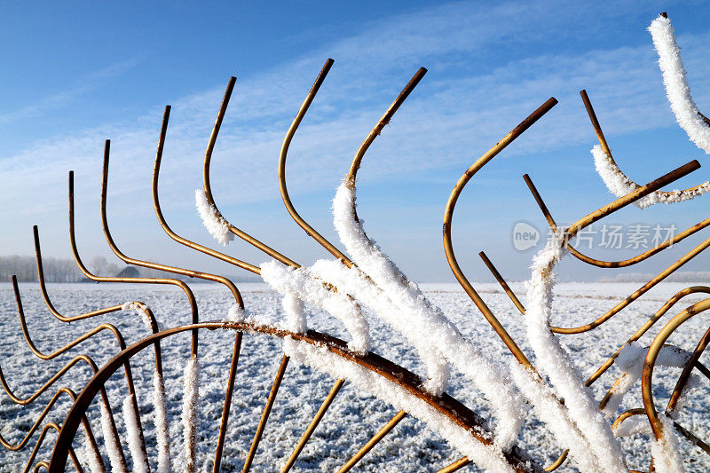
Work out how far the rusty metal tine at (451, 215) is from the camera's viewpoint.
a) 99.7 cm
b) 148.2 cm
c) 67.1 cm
c
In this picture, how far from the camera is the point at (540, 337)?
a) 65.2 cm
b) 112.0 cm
a
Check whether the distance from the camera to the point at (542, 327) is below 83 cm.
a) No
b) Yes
b
